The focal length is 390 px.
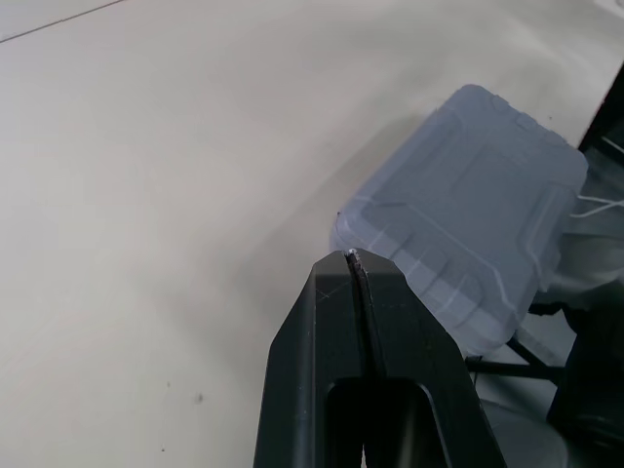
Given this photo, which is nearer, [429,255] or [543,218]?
[429,255]

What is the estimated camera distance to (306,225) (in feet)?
0.820

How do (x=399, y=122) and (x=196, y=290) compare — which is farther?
(x=399, y=122)

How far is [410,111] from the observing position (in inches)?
12.84

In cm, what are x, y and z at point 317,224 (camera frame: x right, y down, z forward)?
(0.2, -0.5, 25.2)

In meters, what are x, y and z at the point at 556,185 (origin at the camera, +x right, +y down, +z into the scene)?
(0.171, -0.033, 0.270)

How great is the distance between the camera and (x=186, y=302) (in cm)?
21.1

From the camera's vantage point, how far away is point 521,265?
223 millimetres

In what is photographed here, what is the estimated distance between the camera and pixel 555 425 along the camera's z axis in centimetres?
34.9

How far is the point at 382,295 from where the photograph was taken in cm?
6.9

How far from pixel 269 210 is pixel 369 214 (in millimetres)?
66

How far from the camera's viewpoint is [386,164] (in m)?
0.249

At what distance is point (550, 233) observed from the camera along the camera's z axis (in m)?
0.242

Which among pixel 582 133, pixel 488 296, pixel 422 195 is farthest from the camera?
pixel 582 133

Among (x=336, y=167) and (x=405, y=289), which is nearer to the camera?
(x=405, y=289)

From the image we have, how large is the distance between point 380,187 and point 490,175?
0.284 ft

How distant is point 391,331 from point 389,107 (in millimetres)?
289

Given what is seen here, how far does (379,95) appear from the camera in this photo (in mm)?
325

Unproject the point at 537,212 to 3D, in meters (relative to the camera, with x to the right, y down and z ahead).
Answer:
(0.147, -0.013, 0.251)

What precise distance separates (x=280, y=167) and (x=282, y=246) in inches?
2.31

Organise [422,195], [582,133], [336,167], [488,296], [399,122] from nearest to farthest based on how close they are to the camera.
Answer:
[488,296] < [422,195] < [336,167] < [399,122] < [582,133]

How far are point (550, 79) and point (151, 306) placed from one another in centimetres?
46.1

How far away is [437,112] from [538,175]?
8.5 centimetres
